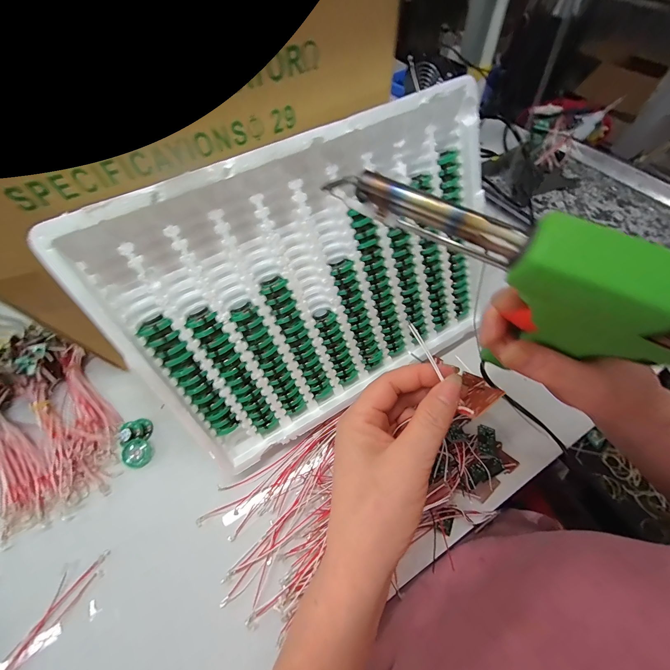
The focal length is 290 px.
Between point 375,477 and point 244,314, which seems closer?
point 375,477

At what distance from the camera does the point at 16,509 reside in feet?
0.93

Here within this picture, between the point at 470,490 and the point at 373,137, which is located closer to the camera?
the point at 373,137

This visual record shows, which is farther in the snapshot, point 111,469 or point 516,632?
point 111,469

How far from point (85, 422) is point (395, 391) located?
354 mm

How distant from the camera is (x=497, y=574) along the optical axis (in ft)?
0.71

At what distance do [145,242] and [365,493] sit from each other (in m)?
0.23

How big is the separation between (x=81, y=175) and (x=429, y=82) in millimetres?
629

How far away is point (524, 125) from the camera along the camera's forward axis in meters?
0.63

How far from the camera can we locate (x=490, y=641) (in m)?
0.17

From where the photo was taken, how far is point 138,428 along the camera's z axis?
12.69 inches

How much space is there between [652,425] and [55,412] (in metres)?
0.56

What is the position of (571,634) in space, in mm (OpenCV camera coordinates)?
(127, 160, 154)

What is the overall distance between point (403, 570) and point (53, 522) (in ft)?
1.13

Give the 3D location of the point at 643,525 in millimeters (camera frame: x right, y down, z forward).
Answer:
(495, 306, 464)

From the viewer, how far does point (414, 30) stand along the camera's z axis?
1.55 m

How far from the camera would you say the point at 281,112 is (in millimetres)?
219

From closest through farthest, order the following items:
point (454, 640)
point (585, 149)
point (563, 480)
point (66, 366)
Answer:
point (454, 640), point (66, 366), point (563, 480), point (585, 149)

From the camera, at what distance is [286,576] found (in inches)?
10.14

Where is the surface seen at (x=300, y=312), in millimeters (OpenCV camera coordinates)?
(-33, -21, 271)

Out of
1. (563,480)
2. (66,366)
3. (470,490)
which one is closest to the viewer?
(470,490)

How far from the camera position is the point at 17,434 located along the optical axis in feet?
1.04

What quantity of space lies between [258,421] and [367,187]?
0.24 metres
